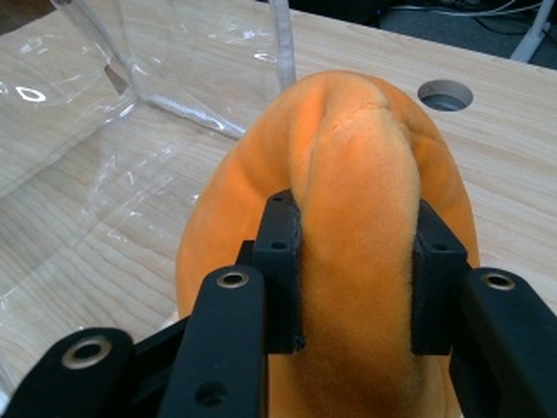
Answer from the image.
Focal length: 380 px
[request] Would you say the surface at (533, 134) sits under 0.5 m away from the camera?
[reply] yes
[request] Would you say the surface at (484, 164) sits under 0.51 m away from the camera?
[reply] yes
[request] Would you say the orange plush @ (354, 175) sits under 0.1 m away from the camera?
[reply] yes
[request] Would you say the surface at (244, 319) sits under 0.1 m away from the camera?
[reply] yes
[request] Would you say the surface at (58, 162) sits under 0.51 m away from the camera?
[reply] yes
[request] Would you say the surface at (376, 25) sits under 3.9 m away from the camera?
[reply] yes
[request] Could you figure out which of the surface at (65, 138) and the surface at (545, 30) is farther away?
[reply] the surface at (545, 30)
